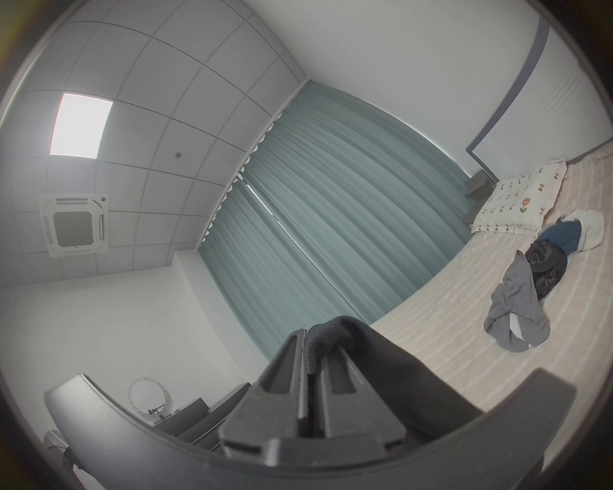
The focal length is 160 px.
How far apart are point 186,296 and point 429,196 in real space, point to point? About 3.46 metres.
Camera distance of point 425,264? Estimated at 1.29 metres.
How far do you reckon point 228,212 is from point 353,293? Around 2.08 metres.
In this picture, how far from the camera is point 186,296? It's about 2.27 metres away.
